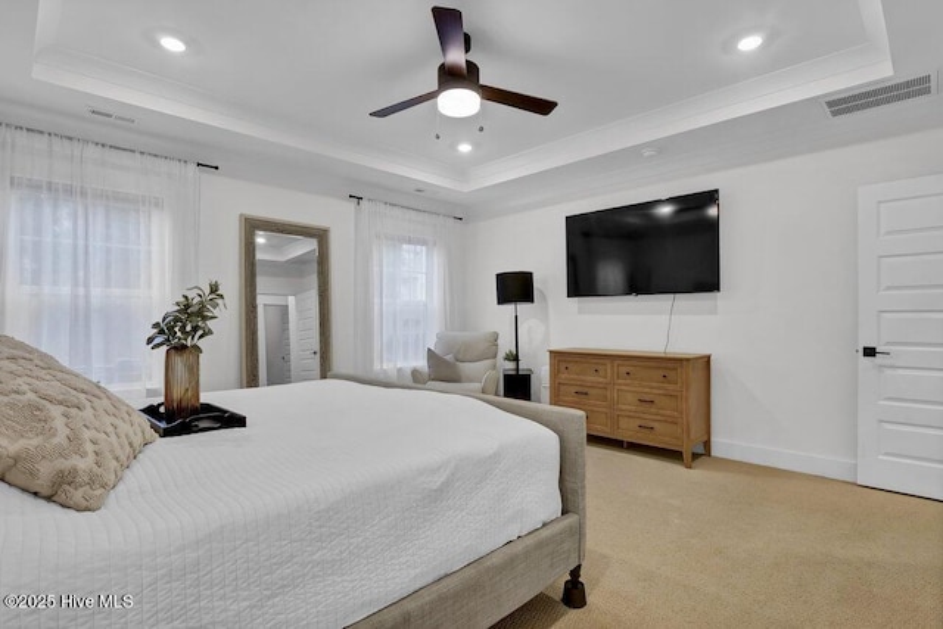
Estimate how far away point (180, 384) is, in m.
1.804
